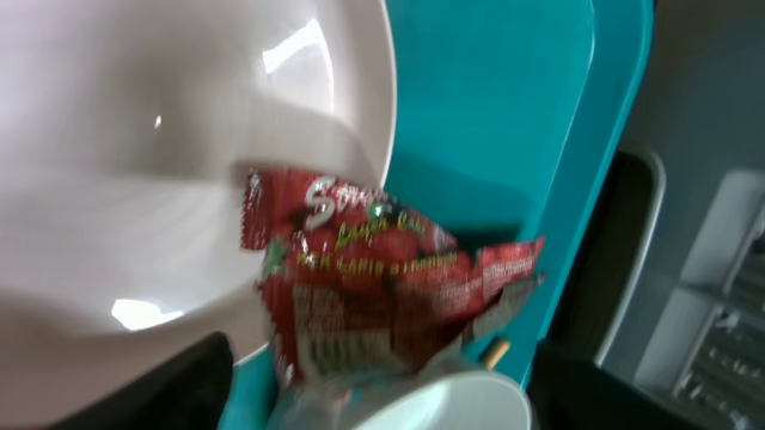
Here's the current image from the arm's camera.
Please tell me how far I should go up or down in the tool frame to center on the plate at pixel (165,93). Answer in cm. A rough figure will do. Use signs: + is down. -5
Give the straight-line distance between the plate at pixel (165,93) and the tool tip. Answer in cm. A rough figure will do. 10
